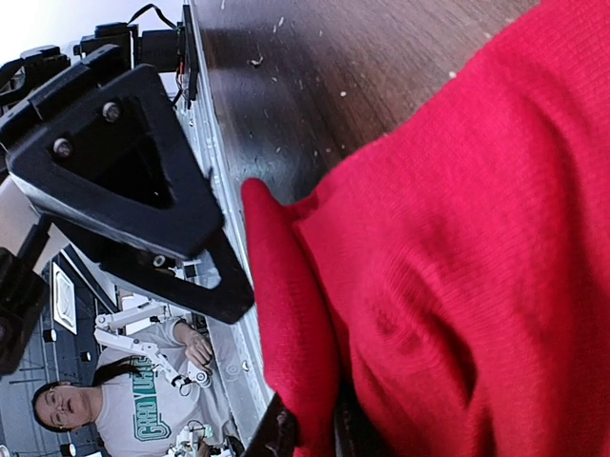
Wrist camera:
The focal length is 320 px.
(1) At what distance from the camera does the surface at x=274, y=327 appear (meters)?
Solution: 0.083 m
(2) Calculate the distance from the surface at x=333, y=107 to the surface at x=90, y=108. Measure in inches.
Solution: 3.1 in
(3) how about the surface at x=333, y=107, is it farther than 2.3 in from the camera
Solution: yes
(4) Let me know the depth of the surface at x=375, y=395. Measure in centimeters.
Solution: 6.6 cm
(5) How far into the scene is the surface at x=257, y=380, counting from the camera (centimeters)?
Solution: 22.3 cm
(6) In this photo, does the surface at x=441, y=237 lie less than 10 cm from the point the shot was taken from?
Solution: yes
